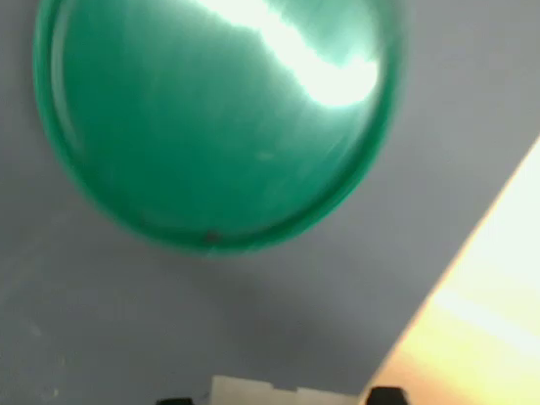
Query: how far away is point (320, 209) from the camera in this shot
(Unit: centimeters)
Result: 16.3cm
Query: Find the real distance, not the image one, between point (167, 164) and point (317, 194). (Unit: centimeters)
Result: 4.1cm
Query: How far does point (318, 258) lie from the point of view of this shot? (Unit: centimeters)
Result: 17.3cm
Query: What is the true 3D distance from point (318, 258) to point (424, 211)? (Unit: centimeters)
Result: 3.3cm
Query: please estimate depth for point (41, 220)
(Unit: centimeters)
Result: 16.3cm
Query: What's the distance from my viewpoint to point (481, 9)? (Unit: centimeters)
Result: 15.4cm
Query: Guess how far point (424, 211) is from the lens. (Unit: centimeters)
Result: 17.0cm
Query: What's the camera depth reading for point (317, 194)? (Unit: centimeters)
Result: 16.3cm
